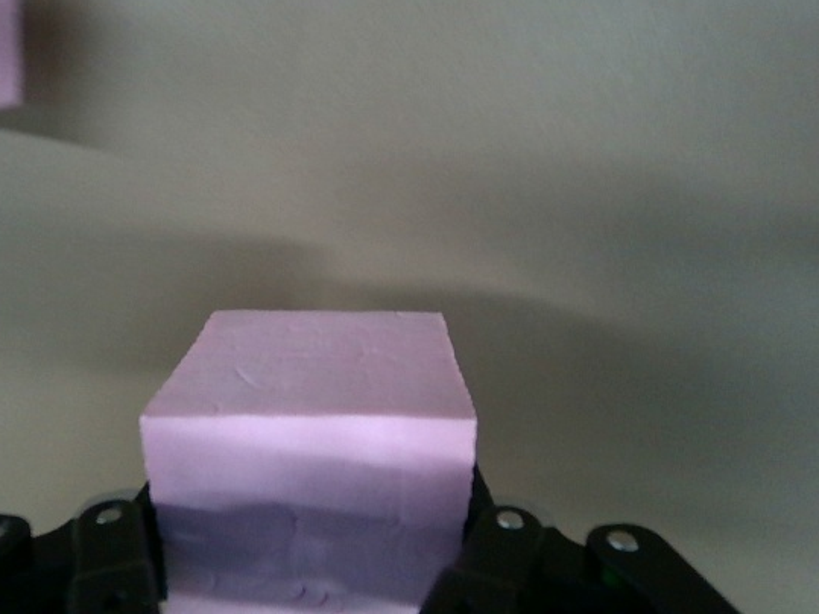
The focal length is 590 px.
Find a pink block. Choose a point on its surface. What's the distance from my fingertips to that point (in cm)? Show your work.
Where the fingertips would meet: at (324, 478), depth ≈ 16.4 cm
Pink block: at (307, 438), depth ≈ 11.4 cm
Ahead = object depth − fingertip depth = 11.4 − 16.4 = -5.0 cm
Right of the fingertips ≈ 0.0 cm
Down from the fingertips ≈ -2.7 cm
Straight-line distance = √(ahead² + right² + down²) = √((-5.0)² + 0.0² + (-2.7)²) = 5.7 cm
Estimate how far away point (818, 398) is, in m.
0.27
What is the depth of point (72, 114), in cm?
21.8
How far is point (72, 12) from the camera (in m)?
0.21
